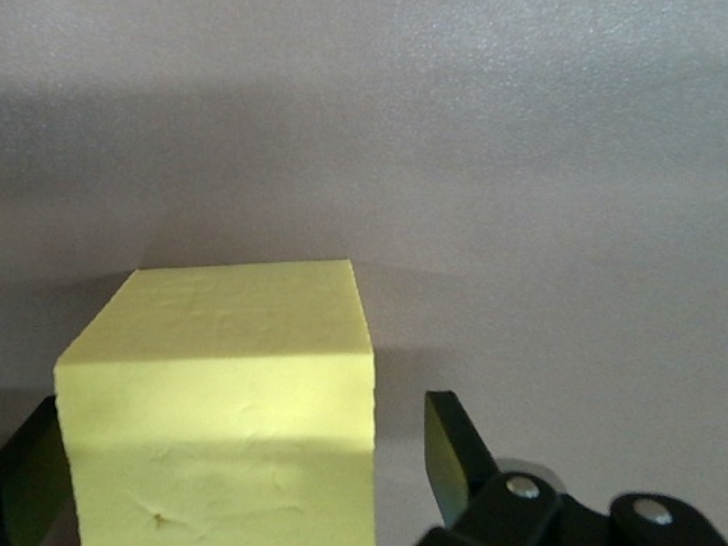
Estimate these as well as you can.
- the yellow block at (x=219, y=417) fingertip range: 5.6cm.
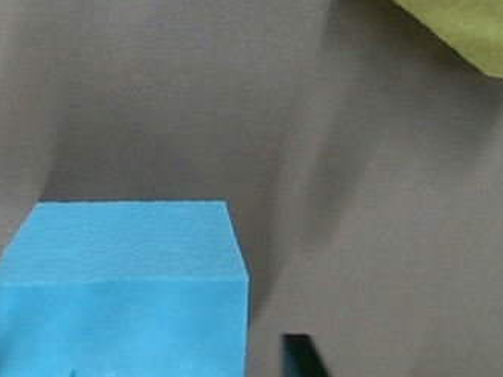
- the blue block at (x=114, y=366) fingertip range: 3.1cm.
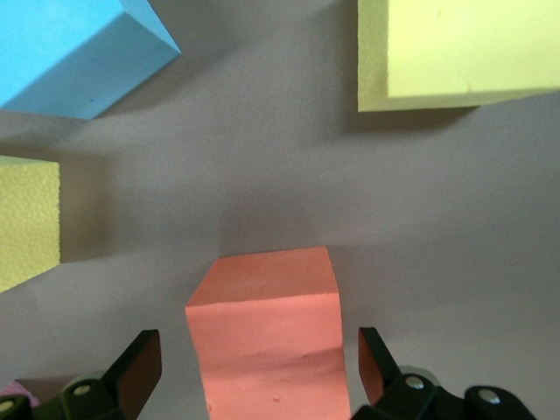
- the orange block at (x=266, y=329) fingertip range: 3.6cm.
